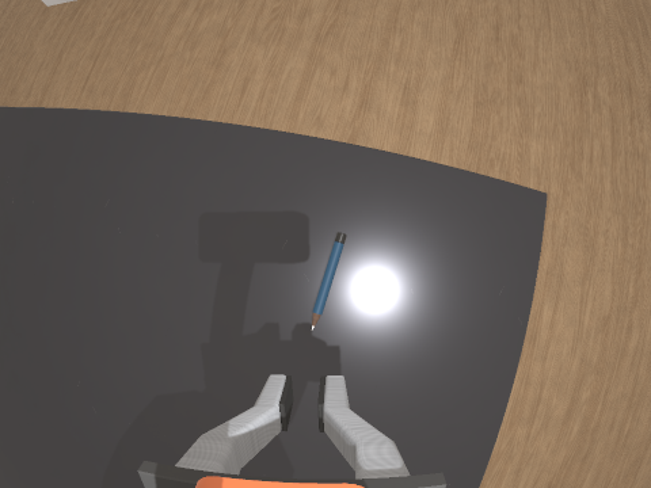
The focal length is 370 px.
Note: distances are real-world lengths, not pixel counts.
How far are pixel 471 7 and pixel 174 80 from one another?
4.267 ft

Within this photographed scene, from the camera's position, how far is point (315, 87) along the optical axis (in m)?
1.270

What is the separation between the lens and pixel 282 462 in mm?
383

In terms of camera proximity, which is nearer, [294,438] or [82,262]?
[294,438]

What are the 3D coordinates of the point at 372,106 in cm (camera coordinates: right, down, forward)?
(16.5, -49.6, 124.8)

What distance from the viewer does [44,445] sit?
0.405m

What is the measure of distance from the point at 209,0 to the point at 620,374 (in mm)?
2402

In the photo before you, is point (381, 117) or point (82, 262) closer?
point (82, 262)

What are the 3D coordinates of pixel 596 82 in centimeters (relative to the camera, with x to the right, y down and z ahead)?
(119.3, -72.8, 119.9)

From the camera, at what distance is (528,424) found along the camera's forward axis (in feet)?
3.591

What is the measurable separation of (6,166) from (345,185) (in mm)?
583

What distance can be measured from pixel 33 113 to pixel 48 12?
1.963 metres

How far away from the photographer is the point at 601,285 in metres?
1.123

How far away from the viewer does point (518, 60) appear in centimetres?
123.1

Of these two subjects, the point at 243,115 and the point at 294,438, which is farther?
the point at 243,115

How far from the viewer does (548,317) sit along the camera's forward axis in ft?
3.707

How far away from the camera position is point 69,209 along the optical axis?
1.424 feet

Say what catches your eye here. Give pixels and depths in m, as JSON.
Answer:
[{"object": "marker", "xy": [328, 277], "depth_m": 0.389}]
